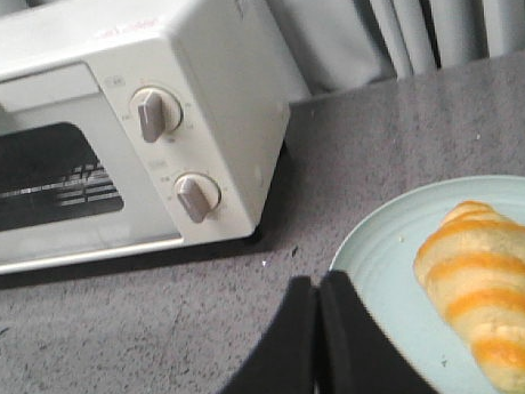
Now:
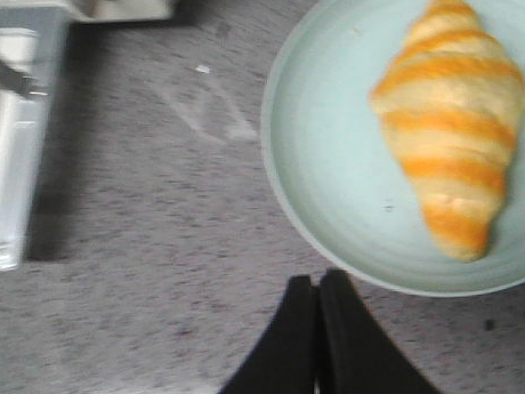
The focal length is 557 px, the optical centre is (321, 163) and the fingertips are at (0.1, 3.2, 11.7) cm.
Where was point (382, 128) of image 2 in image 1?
[427, 291]
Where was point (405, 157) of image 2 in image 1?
[448, 302]
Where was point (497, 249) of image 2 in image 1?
out of view
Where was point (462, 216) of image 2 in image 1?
[508, 342]
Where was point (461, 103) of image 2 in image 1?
[486, 248]
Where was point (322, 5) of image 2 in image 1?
[372, 214]
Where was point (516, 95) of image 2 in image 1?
out of view
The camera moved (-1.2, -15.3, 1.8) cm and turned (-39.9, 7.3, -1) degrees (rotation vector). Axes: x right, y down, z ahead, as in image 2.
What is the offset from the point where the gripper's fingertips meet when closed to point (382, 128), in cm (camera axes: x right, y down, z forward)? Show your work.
In image 1: (427, 291)
Lens distortion: small
Corrected for the turn = (427, 291) rotated by (39.9, -7.3, 1) degrees = (359, -118)
Disparity in y = -118 - 128 = -246 px
Pixels from centre = -118 - 163 = -281 px
Depth = (focal length · move down - pixels from centre · move ahead) / disparity = (557 · (-15.3) - (-281) · 1.8) / (-246) = (-8522.1 - (-505.8)) / (-246) = -8016.3 / (-246) = 32.6 cm
Right of the camera = (x - centre x) · depth / focal length = (382 - 321) · 32.6 / 557 = 3.6 cm
Down from the camera = (y - centre y) · depth / focal length = (128 - 163) · 32.6 / 557 = -2.0 cm
From the fingertips = (right, down, depth) - fingertips = (3.6, -2.0, 32.6) - (0.1, 3.2, 11.7) = (3.5, -5.2, 20.9) cm
Is that point where the fingertips would close? no
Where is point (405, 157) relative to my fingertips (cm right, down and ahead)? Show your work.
In image 1: (448, 302)
Lens distortion: small
Corrected for the turn = (448, 302) rotated by (39.9, -7.3, 1) degrees = (380, -105)
Disparity in y = -105 - 157 = -262 px
Pixels from centre = -105 - 163 = -268 px
Depth = (focal length · move down - pixels from centre · move ahead) / disparity = (557 · (-15.3) - (-268) · 1.8) / (-262) = (-8522.1 - (-482.4)) / (-262) = -8039.7 / (-262) = 30.7 cm
Right of the camera = (x - centre x) · depth / focal length = (405 - 321) · 30.7 / 557 = 4.6 cm
Down from the camera = (y - centre y) · depth / focal length = (157 - 163) · 30.7 / 557 = -0.3 cm
From the fingertips = (right, down, depth) - fingertips = (4.6, -0.3, 30.7) - (0.1, 3.2, 11.7) = (4.5, -3.5, 19.0) cm
Is that point where the fingertips would close? no
